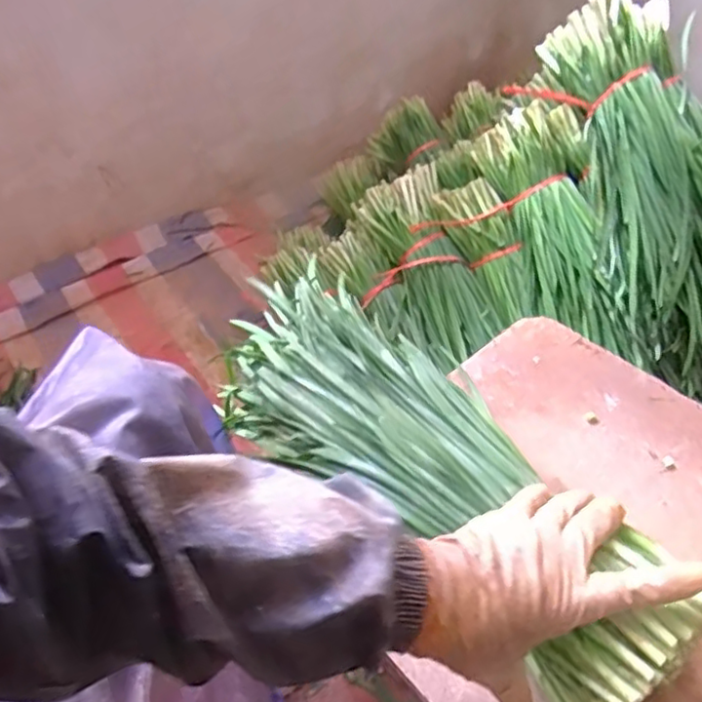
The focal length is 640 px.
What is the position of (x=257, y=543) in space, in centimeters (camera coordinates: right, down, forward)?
(-4.4, 9.1, 30.1)

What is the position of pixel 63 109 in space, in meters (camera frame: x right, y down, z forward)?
(-0.576, -0.484, 1.285)

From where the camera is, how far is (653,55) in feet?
3.017

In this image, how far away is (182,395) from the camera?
1.516ft

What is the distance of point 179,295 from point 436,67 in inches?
36.21

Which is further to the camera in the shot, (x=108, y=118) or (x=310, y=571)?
(x=108, y=118)

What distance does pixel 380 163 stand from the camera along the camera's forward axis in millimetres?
1306

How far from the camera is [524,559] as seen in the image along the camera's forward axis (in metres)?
0.371

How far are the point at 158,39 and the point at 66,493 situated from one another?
131.2 cm

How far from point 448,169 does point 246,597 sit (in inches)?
35.21

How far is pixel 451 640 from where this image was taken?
13.40 inches

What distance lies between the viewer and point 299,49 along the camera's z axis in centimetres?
149.4

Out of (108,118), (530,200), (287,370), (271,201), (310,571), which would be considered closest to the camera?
(310,571)

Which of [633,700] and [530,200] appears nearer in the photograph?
[633,700]

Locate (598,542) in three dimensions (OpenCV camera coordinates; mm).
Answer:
(154, 119, 402)

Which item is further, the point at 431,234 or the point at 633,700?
the point at 431,234

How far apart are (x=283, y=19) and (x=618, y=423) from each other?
1.270m

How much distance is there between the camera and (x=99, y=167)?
4.385 feet

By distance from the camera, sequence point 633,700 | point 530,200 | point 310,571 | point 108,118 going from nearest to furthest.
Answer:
point 310,571 < point 633,700 < point 530,200 < point 108,118

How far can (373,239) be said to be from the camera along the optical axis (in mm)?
1046

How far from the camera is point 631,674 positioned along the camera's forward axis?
370 mm

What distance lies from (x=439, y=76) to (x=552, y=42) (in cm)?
85.3

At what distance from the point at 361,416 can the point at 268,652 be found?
0.257 meters
